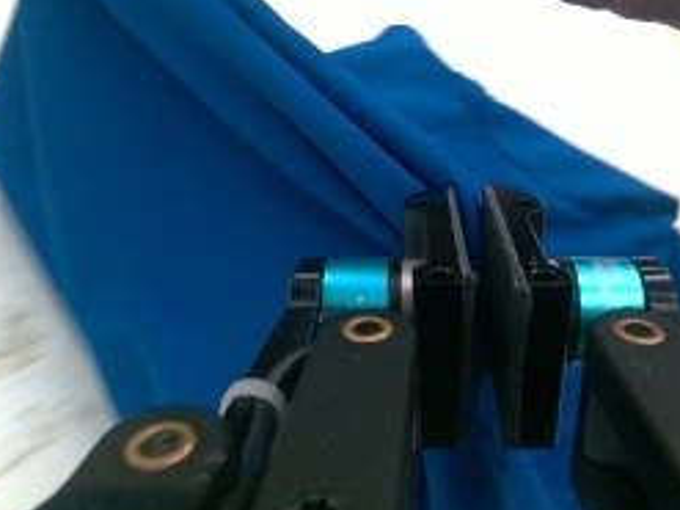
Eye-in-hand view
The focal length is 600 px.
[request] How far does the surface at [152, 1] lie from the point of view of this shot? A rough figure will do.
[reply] 14 cm.
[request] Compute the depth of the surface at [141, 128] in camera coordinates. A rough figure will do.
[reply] 17 cm.
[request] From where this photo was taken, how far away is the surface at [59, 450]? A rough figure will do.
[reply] 17 cm.
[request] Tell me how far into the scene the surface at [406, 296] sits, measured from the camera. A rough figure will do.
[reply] 9 cm.
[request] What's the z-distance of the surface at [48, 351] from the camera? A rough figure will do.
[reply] 19 cm.
